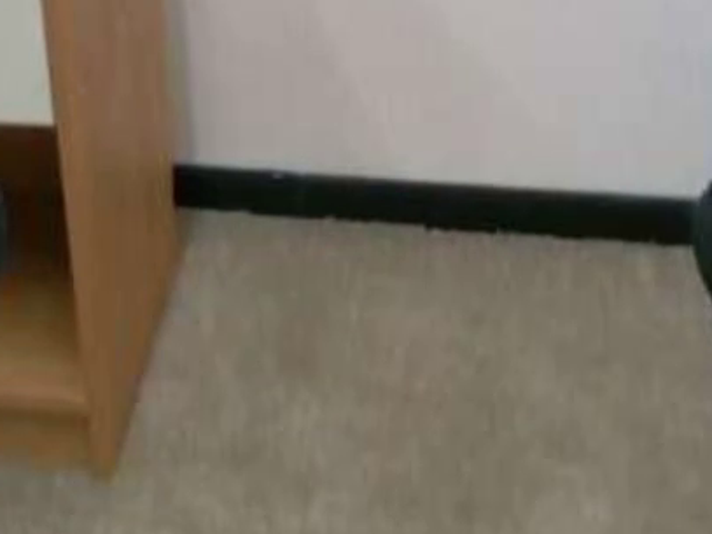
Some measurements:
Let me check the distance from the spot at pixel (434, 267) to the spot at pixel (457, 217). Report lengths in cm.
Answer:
7 cm or so.
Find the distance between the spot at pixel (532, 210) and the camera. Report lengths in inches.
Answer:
About 42 in.
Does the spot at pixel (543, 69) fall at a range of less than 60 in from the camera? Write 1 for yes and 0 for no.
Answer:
1
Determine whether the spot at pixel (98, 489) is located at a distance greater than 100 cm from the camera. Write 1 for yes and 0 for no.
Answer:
0
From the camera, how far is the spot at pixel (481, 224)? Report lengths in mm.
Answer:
Looks like 1084 mm.
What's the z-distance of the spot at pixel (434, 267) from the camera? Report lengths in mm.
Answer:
1037 mm from the camera.
